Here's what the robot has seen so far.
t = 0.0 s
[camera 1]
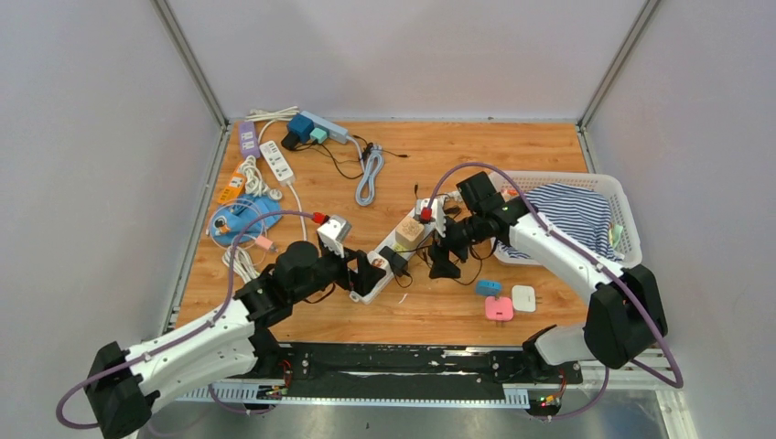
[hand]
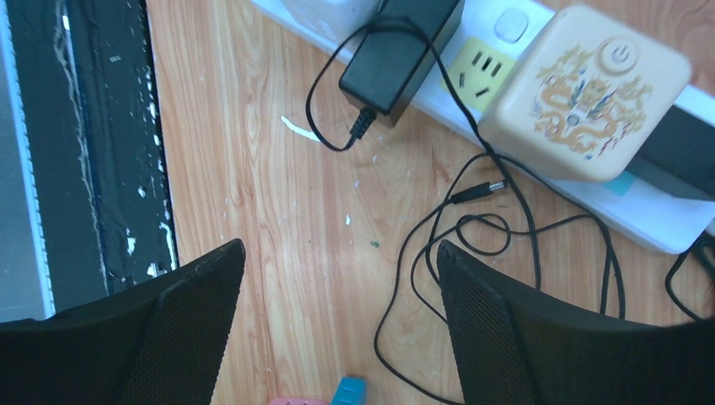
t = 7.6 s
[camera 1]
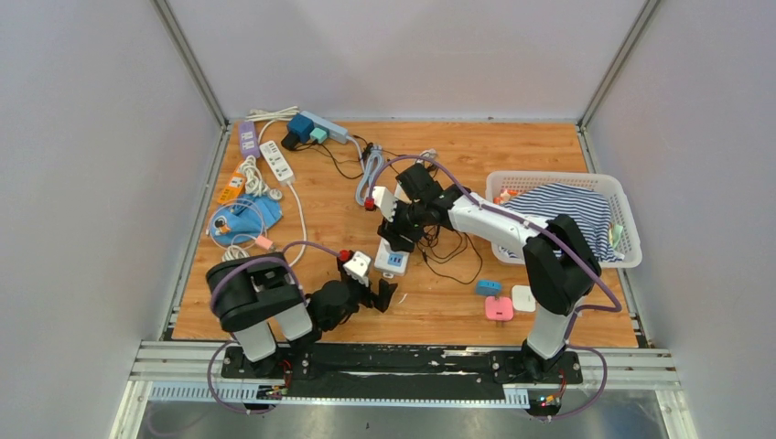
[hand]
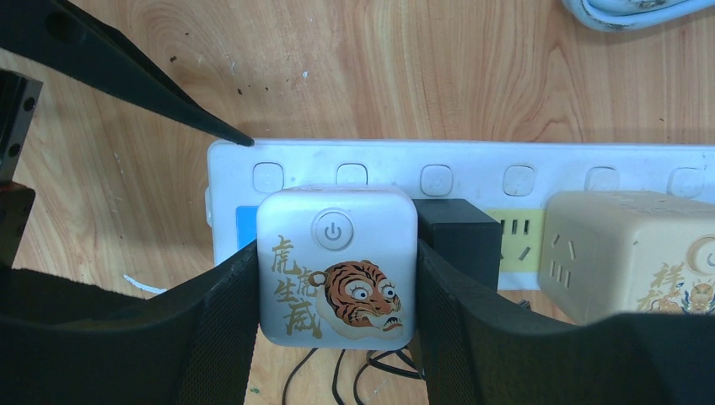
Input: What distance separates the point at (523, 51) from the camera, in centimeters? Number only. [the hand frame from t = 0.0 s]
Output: 18.3
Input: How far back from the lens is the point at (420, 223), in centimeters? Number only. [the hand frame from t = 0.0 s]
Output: 24.6
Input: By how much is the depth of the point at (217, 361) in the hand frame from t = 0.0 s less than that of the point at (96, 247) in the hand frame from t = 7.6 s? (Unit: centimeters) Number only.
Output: 10.0
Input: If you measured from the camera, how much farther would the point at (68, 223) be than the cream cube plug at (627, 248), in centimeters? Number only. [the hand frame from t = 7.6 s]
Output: 8.2
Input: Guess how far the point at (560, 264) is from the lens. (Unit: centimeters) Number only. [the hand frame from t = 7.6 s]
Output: 17.0
